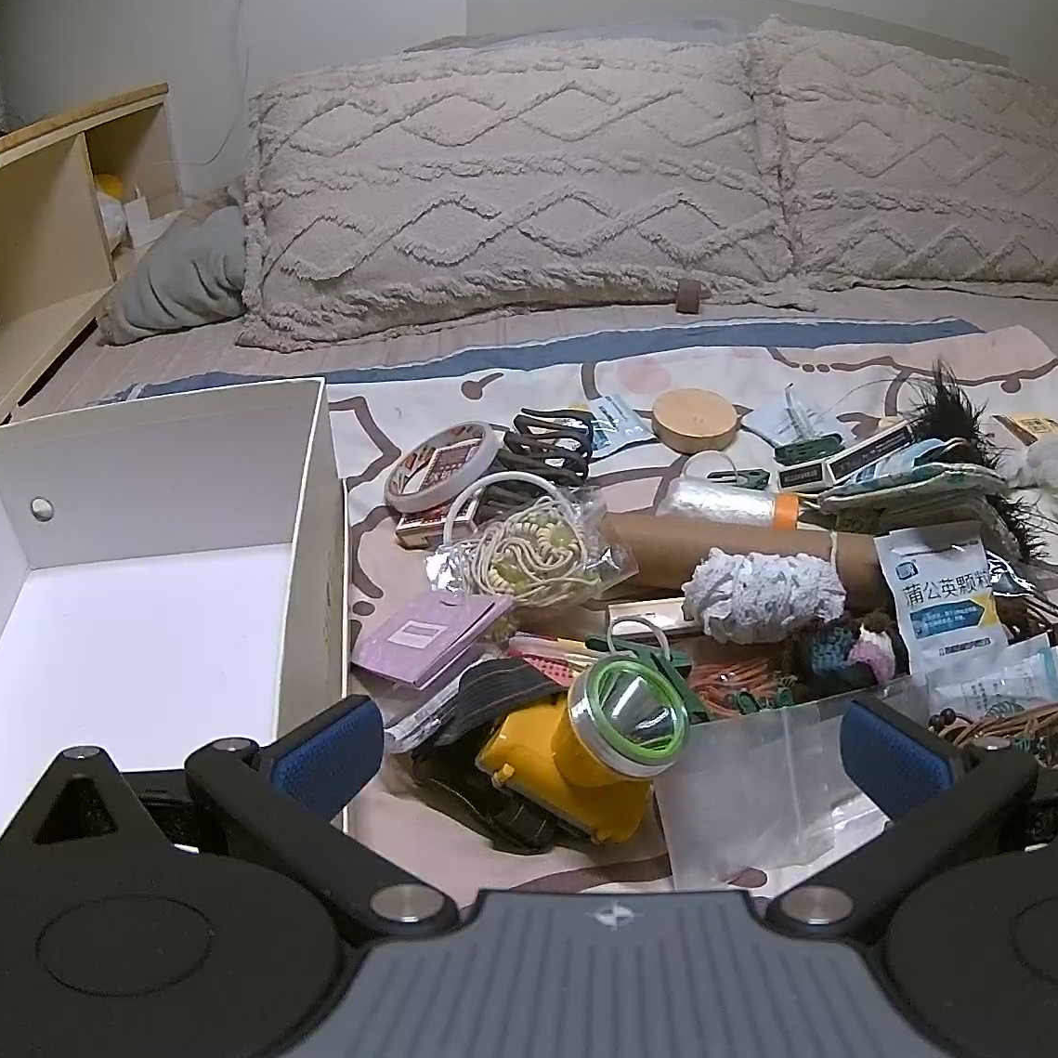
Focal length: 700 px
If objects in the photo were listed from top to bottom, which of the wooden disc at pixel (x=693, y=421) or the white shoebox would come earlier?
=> the wooden disc
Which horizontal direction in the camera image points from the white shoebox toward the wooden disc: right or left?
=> right
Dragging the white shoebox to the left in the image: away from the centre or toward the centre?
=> away from the centre
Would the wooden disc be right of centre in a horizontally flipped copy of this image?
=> no
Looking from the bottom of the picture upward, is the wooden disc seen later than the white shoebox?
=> yes
